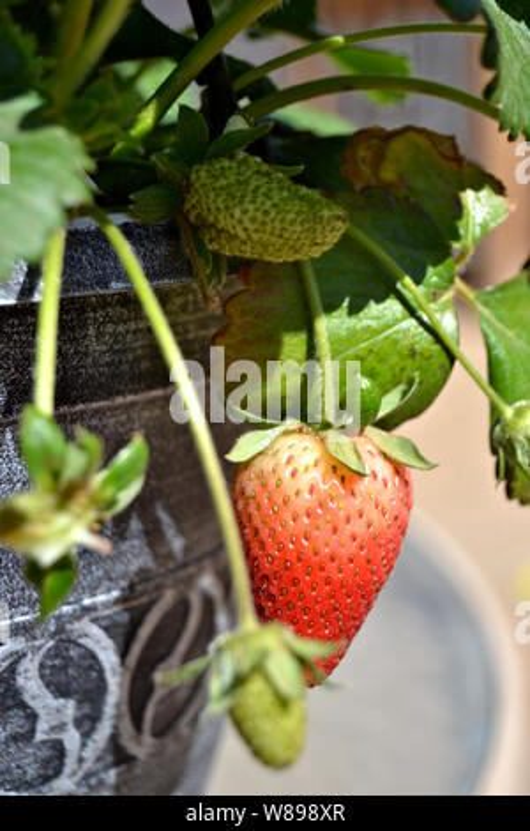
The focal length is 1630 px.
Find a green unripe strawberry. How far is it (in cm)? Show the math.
Pixel: (260, 211)
Edges: (188, 190), (340, 236)
Size in the image = sqrt((340 - 188)^2 + (236 - 190)^2) = 159 px
Real size: about 2.7 cm
Depth = focal length * real size / size in the image = 1630 * 2.7 / 159 = 27.7 cm
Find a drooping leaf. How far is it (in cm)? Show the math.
Pixel: (347, 322)
Edges: (228, 301), (444, 350)
Size in the image = sqrt((444 - 228)^2 + (350 - 301)^2) = 221 px
Real size: about 4.2 cm
Depth = focal length * real size / size in the image = 1630 * 4.2 / 221 = 31.0 cm
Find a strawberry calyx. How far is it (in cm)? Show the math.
Pixel: (334, 444)
Edges: (237, 439), (435, 464)
Size in the image = sqrt((435 - 237)^2 + (464 - 439)^2) = 200 px
Real size: about 3.6 cm
Depth = focal length * real size / size in the image = 1630 * 3.6 / 200 = 29.3 cm
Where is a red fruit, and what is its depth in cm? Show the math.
Pixel: (320, 534)
Edges: (317, 435), (325, 674)
Size in the image = sqrt((325 - 317)^2 + (674 - 435)^2) = 239 px
Real size: about 4.2 cm
Depth = focal length * real size / size in the image = 1630 * 4.2 / 239 = 28.6 cm
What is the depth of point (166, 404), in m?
0.32
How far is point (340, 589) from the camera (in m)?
0.29
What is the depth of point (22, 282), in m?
0.28
